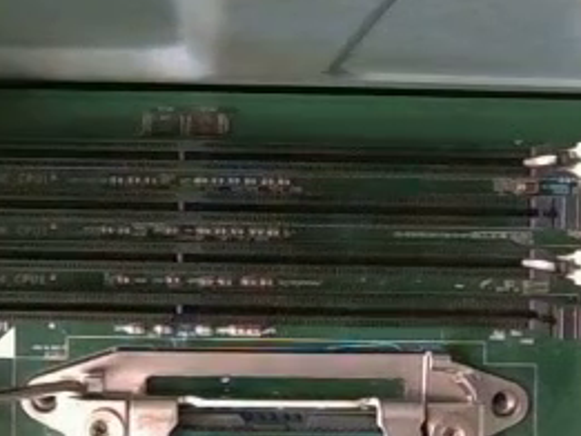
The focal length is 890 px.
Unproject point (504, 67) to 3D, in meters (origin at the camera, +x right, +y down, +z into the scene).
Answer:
(0.038, -0.027, 0.162)

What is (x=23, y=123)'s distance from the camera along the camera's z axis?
0.576 feet

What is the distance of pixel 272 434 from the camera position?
175 millimetres

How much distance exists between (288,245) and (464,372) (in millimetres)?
44

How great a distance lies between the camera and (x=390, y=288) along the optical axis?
180 mm

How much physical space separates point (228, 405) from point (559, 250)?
7.2 centimetres

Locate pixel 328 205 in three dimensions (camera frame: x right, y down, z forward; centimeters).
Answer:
(0.7, -0.2, 17.9)

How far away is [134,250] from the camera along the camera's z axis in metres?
0.176

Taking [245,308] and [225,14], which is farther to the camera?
[245,308]

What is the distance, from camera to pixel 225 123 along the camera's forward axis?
179 mm

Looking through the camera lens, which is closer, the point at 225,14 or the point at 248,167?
the point at 225,14

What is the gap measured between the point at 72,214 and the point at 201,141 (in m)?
0.030

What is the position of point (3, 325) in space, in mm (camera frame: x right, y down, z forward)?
(-59, 22, 176)

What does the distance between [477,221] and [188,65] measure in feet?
0.216

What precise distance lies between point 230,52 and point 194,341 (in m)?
0.062

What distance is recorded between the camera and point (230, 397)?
0.582ft

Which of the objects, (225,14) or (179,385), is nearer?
(225,14)

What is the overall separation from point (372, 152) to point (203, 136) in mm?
34

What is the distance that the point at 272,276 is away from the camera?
0.585 ft

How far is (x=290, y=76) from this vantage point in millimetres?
169

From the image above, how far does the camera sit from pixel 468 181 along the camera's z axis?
181 mm
